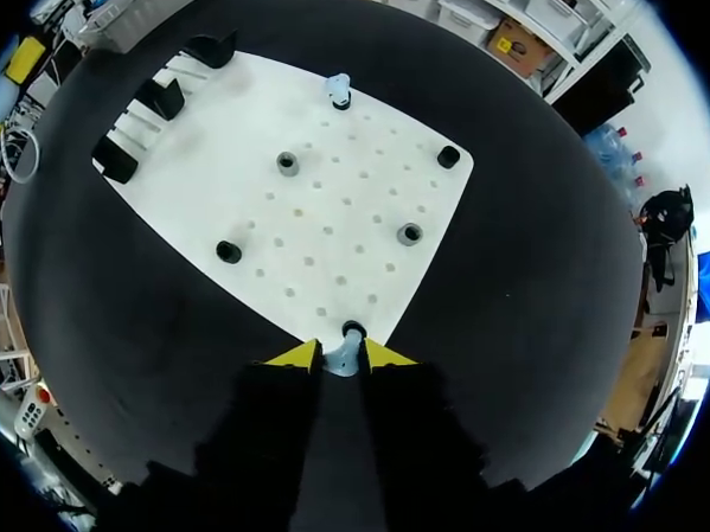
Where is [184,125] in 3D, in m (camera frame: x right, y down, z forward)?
(-0.127, -0.104, 0.133)

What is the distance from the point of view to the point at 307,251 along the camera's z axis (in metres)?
0.136

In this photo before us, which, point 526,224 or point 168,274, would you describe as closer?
point 168,274

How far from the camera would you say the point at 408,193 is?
0.473 ft

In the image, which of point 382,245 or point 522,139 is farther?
point 522,139

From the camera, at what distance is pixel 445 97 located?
0.527 ft

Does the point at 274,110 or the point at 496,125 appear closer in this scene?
the point at 274,110

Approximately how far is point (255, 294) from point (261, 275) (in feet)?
0.037

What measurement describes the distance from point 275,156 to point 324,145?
0.102 feet

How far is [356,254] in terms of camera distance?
0.138 meters

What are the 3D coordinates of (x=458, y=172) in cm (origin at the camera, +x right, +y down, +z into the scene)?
(6.9, -6.2, 14.9)

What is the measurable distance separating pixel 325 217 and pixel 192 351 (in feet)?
0.396

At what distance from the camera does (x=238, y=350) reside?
0.437ft

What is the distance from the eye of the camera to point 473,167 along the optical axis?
0.157 meters

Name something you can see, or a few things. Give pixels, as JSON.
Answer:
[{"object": "black peg", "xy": [353, 327]}, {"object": "pale blue earbud", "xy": [341, 357]}]

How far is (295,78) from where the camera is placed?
0.470 feet

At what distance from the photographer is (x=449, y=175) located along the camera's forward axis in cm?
14.8

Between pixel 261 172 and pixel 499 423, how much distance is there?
250 mm
